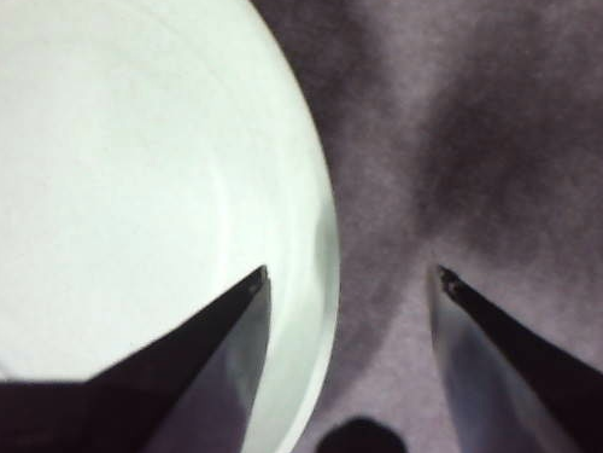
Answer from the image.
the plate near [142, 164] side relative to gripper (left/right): Left
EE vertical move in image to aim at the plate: Up
